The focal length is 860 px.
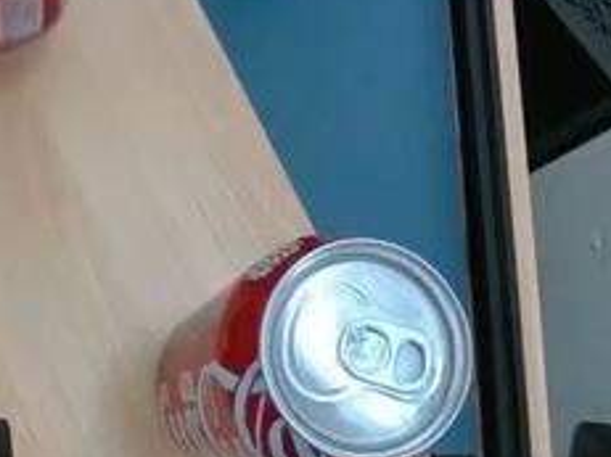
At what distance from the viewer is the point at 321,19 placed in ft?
1.722

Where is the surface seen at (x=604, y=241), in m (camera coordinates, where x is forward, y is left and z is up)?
(1.517, -0.503, -0.027)

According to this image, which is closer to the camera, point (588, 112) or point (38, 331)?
point (38, 331)

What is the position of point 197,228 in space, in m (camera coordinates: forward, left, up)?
(0.324, 0.042, 0.000)

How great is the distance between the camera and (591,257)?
1499mm

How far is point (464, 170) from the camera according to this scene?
51.6 centimetres

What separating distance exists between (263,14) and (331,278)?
13.35 inches

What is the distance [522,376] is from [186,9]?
265mm

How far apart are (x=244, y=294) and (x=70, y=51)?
15.7 centimetres

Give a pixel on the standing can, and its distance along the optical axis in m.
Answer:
(329, 368), 0.199 m

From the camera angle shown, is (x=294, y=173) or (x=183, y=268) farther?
(x=294, y=173)

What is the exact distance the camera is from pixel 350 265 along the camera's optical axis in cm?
20.6

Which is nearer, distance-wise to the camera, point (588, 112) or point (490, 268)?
point (490, 268)

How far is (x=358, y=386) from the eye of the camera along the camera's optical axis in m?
0.200

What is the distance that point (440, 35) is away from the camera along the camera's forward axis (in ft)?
1.795

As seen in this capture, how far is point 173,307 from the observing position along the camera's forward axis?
315 millimetres

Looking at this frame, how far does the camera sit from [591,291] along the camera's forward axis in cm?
148.1

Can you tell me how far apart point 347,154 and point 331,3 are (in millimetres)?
97
